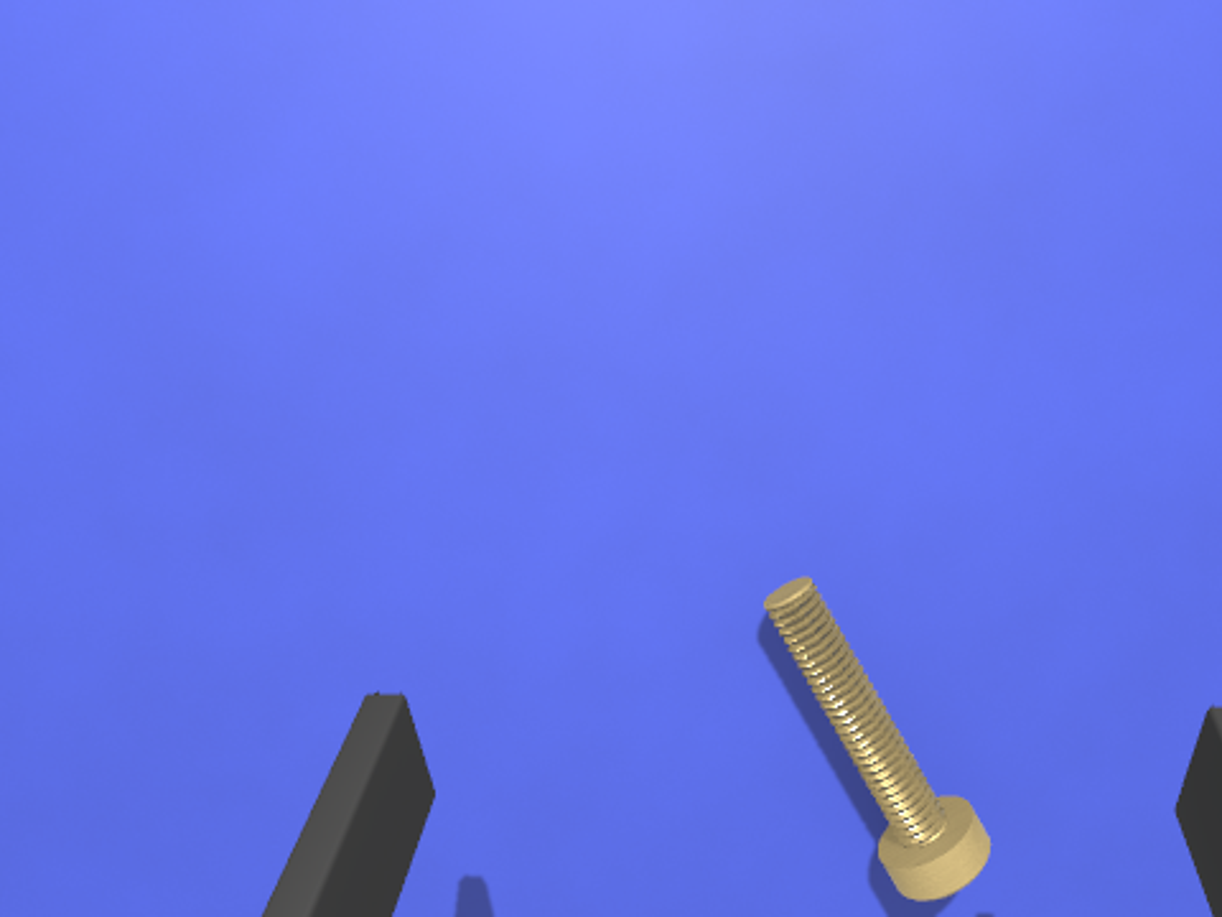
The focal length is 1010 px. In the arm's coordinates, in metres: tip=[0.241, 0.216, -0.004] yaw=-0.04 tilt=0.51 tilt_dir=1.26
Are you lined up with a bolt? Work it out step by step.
Bolt: at (922, 826)
Where the gripper would land: (740, 602)
Gap right in the image ~ 0.036 m
Gap up in the image ~ -0.045 m
Image right, in the arm's axes = (cos(yaw), sin(yaw)) = (cos(-0.04), sin(-0.04)) = (0.999, -0.040)
Image up, in the arm's axes = (-sin(yaw), cos(yaw)) = (0.040, 0.999)
Move = gap right * image right + gap up * image up = 0.036 * (0.999, -0.040) + (-0.045) * (0.040, 0.999) = (0.034, -0.046) m
New position = tip + move = (0.241, 0.216) + (0.034, -0.046) = (0.275, 0.170) m
Length of the move = sqrt(0.034**2 + (-0.046)**2) = 0.057 m
Lined up (within 0.02 m)? 0.057 >= 0.02, so no
